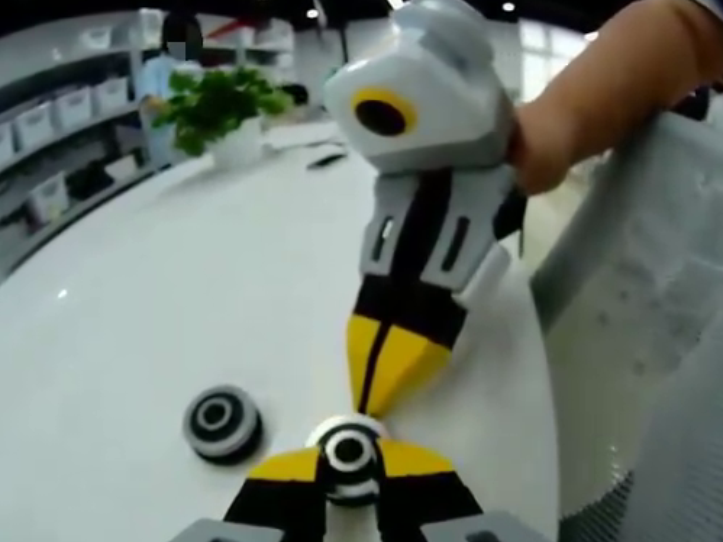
Question: So is the small metal wheel at (x=349, y=451) further from the camera than 7.5 centimeters, would you say? True or false?
Answer: True.

Question: If I drew a straight line from the point at (x=271, y=332) to the small metal wheel at (x=349, y=451), how long would it be?
Answer: 11.4 centimeters.

Question: camera-to-point at (x=586, y=409) minus camera-to-point at (x=271, y=332)?
Answer: 67.0 centimeters.

Question: Of the point at (x=161, y=215) and the point at (x=473, y=415), which sits deeper in the scene?
Answer: The point at (x=161, y=215).

Question: the point at (x=606, y=293) further from lens than the point at (x=233, y=513)
True or false?
Answer: True.

